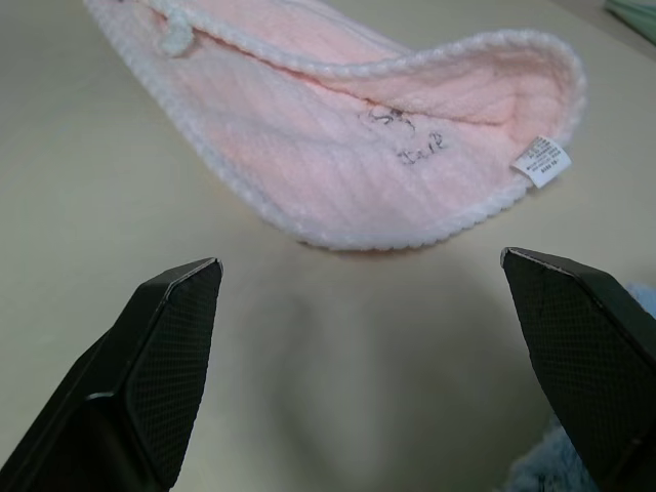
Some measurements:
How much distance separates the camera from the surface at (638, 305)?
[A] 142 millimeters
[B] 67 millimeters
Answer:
[B] 67 millimeters
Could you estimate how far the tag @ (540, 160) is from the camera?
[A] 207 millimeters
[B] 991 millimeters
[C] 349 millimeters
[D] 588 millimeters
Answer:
[A] 207 millimeters
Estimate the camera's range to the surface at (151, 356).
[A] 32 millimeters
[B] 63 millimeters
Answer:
[B] 63 millimeters
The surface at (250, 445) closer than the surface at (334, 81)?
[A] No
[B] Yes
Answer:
[B] Yes
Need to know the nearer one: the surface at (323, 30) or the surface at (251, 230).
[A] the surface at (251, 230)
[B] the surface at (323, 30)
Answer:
[A] the surface at (251, 230)
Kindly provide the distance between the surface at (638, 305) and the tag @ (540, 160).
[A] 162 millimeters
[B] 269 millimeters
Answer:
[A] 162 millimeters
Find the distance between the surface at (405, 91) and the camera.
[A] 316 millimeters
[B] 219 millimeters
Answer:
[B] 219 millimeters
